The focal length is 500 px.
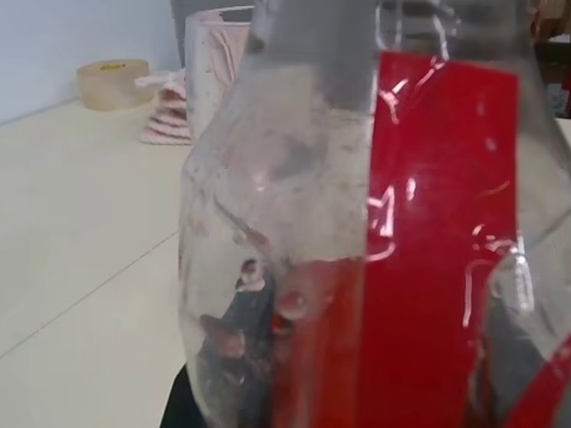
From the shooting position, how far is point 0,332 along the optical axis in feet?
1.084

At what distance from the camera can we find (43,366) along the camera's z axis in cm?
30.0

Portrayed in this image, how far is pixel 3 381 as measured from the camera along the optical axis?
0.957ft

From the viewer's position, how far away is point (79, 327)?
1.077 feet

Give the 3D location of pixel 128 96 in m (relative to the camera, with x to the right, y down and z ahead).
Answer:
(-0.240, -0.179, 0.772)

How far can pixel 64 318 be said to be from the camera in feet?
1.107

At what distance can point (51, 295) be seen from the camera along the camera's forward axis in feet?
1.187

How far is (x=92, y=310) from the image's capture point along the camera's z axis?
34.2 centimetres

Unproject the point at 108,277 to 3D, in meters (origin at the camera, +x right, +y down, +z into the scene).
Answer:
(-0.133, 0.048, 0.376)

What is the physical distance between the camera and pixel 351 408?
0.062 meters

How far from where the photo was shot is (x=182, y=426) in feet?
0.216
